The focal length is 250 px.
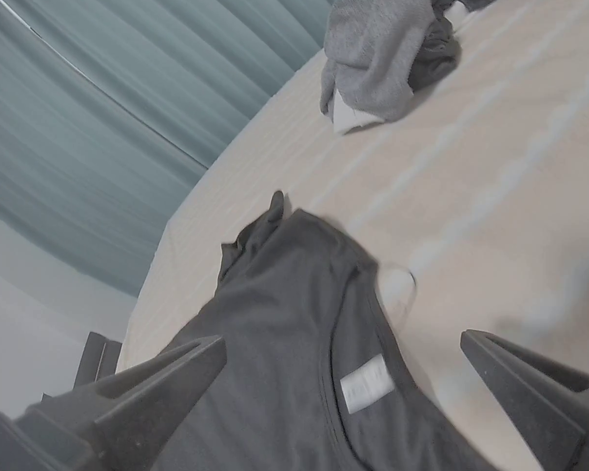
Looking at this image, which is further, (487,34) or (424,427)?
(487,34)

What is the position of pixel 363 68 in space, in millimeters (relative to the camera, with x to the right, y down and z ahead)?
(70, -182, 233)

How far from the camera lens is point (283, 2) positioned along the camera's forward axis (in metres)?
0.99

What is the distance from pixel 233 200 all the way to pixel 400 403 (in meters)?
0.51

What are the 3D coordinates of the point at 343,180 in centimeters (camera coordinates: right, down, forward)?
(5.3, -6.1, 27.2)

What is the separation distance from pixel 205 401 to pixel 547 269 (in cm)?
34.0

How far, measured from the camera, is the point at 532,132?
0.394 ft

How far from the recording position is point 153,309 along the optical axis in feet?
2.21

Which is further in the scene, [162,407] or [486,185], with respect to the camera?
[486,185]

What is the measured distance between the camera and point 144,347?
0.58 m

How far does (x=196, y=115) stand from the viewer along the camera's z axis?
4.389 feet

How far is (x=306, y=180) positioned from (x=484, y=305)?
0.27 metres

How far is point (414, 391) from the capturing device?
0.12m

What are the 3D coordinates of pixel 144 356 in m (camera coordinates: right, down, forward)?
(-0.370, 0.292, 0.551)

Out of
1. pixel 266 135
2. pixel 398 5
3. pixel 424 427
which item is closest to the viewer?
pixel 424 427

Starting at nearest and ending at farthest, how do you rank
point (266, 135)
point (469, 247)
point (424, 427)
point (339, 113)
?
point (424, 427), point (469, 247), point (339, 113), point (266, 135)

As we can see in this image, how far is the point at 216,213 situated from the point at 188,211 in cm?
45.7

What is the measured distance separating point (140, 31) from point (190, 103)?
0.50 metres

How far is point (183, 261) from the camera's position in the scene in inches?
25.34

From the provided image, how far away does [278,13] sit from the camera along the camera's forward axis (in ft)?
3.38

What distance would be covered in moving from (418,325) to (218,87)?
149.8 centimetres

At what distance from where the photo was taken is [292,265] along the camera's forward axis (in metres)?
0.25
